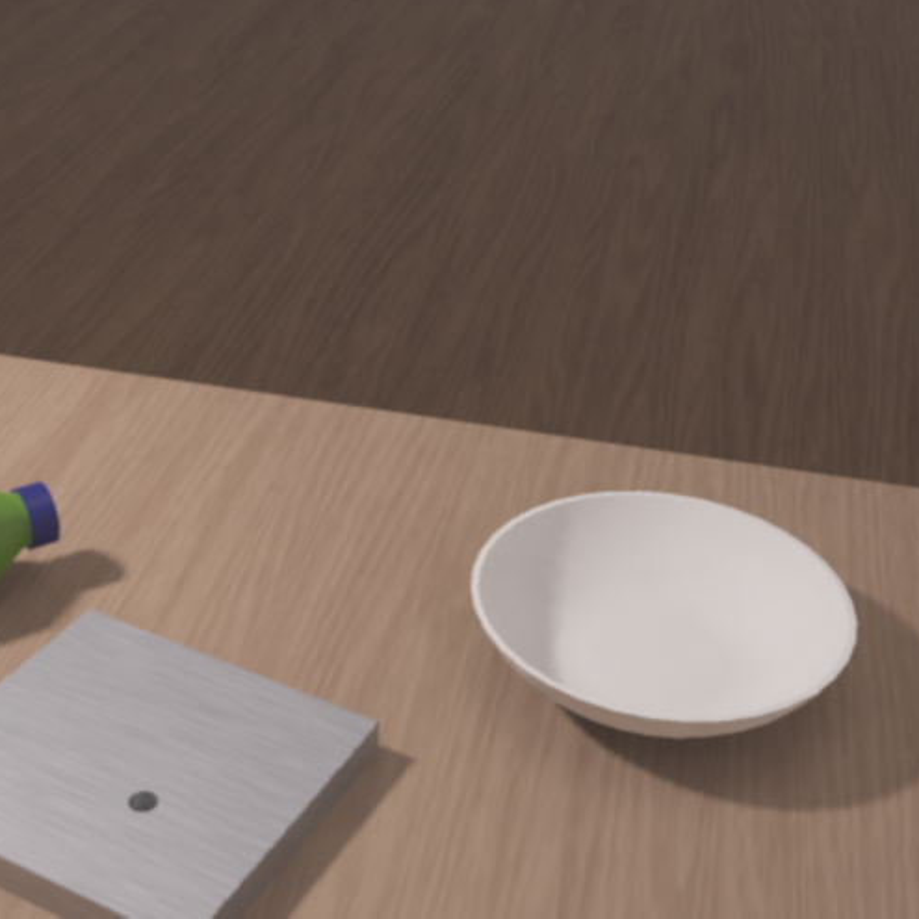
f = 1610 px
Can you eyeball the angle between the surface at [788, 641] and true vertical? around 53°
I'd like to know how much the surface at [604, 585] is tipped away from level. around 29°
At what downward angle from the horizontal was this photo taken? around 31°
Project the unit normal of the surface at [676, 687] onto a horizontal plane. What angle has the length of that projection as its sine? around 0°
